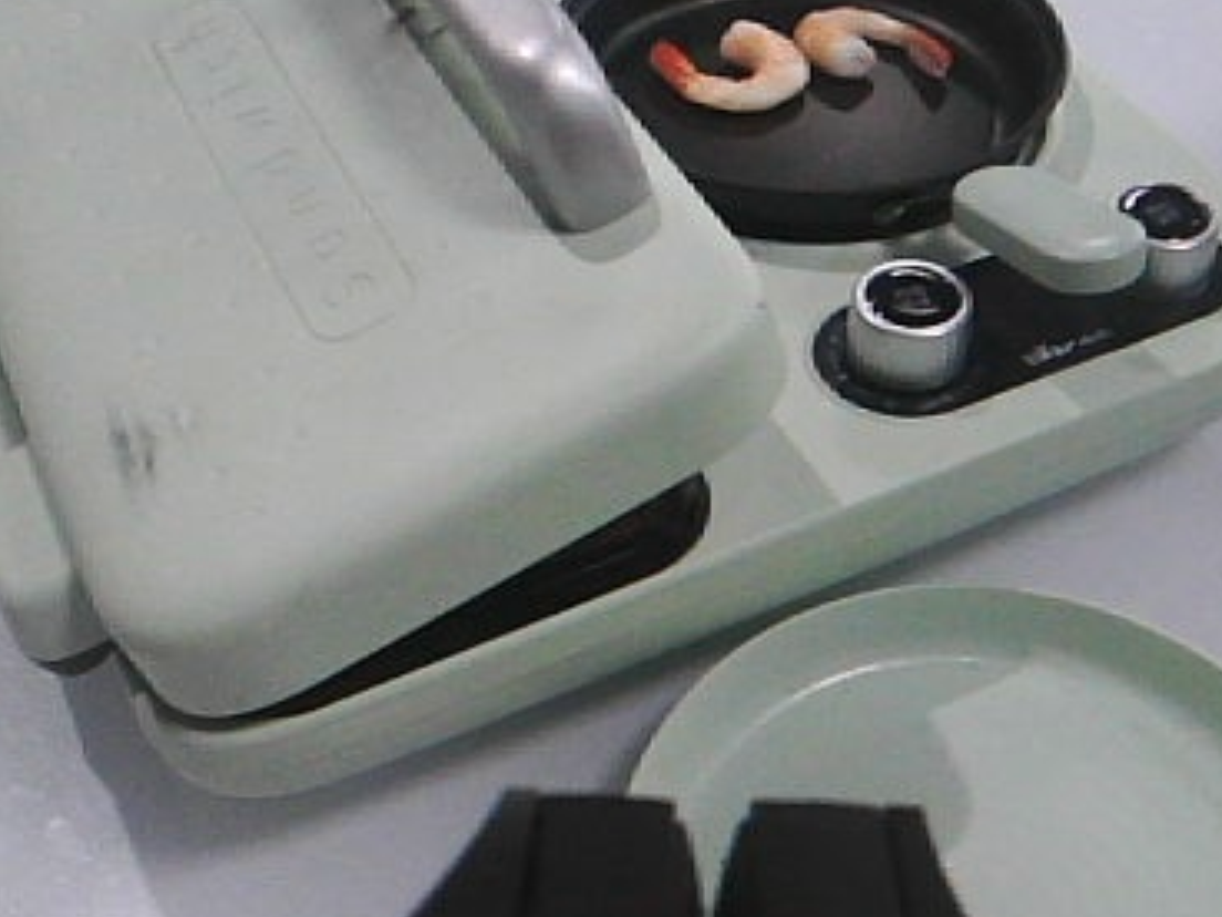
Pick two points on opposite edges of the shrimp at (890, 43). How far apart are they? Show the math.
True span ~ 5.0 cm
Opposite edges: (798, 43), (944, 43)
Apparent span = 944 - 798 = 146 px
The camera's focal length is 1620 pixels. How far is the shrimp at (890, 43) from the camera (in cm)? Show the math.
Distance from the camera = focal length * true span / apparent span = 1620 * 5.0 / 146 = 55.5 cm
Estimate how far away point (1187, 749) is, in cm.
42.6
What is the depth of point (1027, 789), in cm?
42.0
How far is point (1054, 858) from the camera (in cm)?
40.7
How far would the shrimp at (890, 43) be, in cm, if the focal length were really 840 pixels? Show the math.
Distance from the camera = focal length * true span / apparent span = 840 * 5.0 / 146 = 28.8 cm
